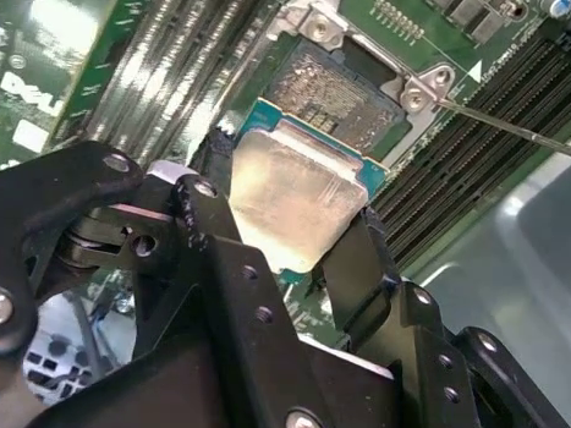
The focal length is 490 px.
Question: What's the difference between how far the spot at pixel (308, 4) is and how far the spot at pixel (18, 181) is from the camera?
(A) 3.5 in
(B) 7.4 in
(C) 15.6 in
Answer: A

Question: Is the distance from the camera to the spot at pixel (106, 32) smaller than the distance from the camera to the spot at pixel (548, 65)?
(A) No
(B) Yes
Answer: B

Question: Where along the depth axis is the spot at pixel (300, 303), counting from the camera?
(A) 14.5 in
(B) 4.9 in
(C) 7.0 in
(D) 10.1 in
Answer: D

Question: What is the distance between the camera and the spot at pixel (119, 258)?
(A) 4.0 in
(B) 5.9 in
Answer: A

